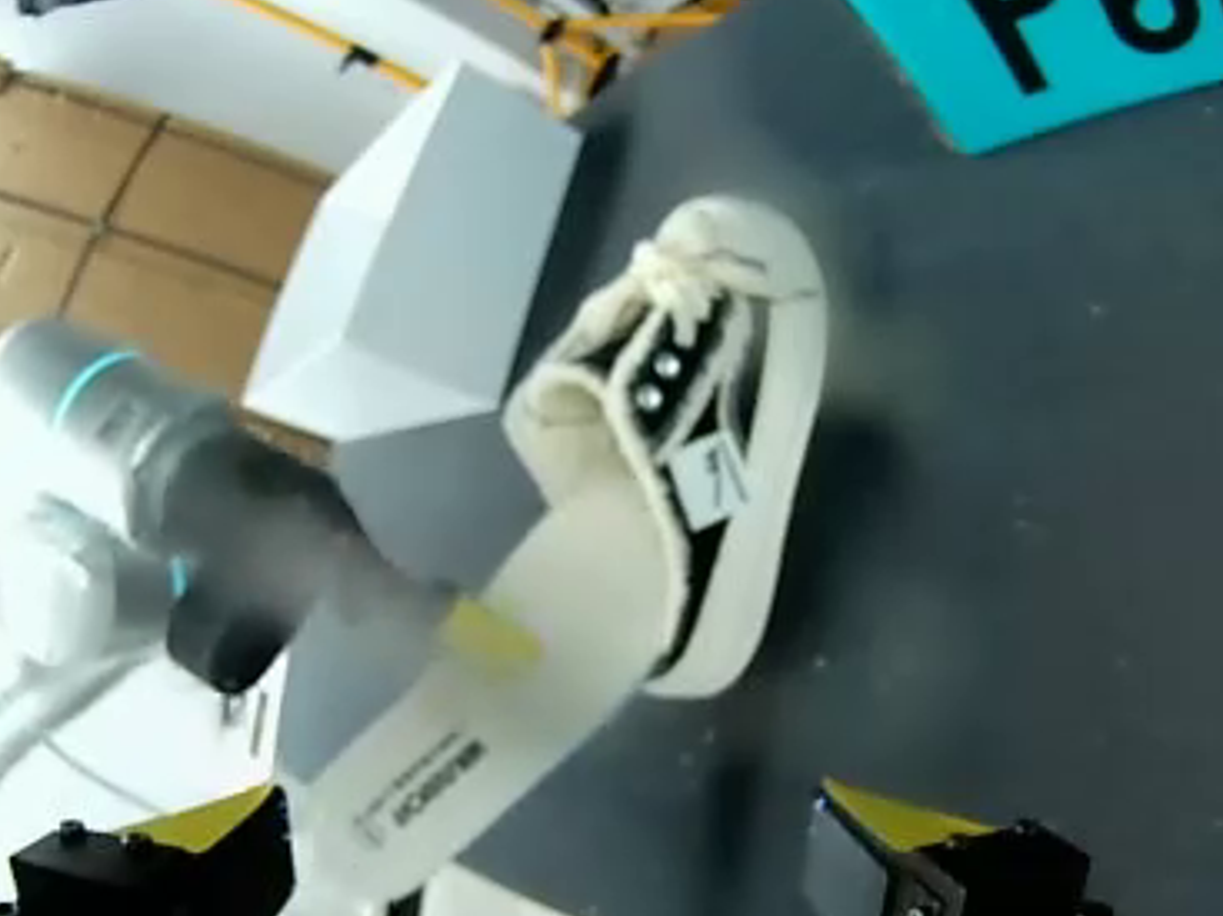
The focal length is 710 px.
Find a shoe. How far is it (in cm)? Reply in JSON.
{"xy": [681, 378], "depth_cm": 28.4}
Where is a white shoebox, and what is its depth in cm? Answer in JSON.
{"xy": [408, 291], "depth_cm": 50.4}
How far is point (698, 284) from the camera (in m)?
0.296
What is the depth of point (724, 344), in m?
0.293
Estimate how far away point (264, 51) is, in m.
1.597
